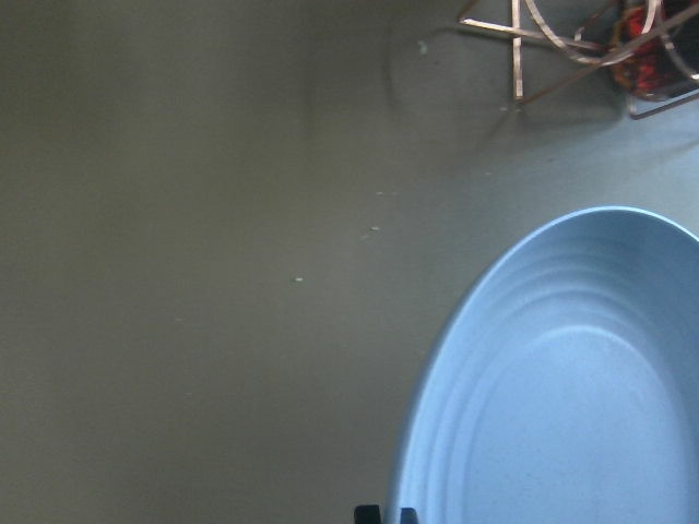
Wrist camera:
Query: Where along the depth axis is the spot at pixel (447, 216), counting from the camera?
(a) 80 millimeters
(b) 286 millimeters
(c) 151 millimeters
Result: (b) 286 millimeters
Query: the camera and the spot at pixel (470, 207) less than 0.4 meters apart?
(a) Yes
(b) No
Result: (a) Yes
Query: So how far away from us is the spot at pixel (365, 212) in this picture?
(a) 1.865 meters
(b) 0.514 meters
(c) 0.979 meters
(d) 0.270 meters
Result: (d) 0.270 meters
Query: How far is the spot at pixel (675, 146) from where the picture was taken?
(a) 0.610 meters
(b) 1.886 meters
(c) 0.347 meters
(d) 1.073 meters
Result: (c) 0.347 meters
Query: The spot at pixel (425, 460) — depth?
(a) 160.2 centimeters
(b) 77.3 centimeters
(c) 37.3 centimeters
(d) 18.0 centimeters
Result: (d) 18.0 centimeters
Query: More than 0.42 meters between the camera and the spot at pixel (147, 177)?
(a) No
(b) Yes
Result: (a) No
